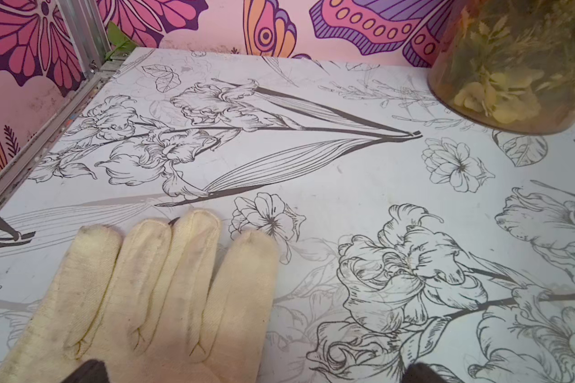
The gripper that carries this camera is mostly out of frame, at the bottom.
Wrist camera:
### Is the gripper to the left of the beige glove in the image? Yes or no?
no

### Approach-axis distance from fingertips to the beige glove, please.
around 6.7 centimeters

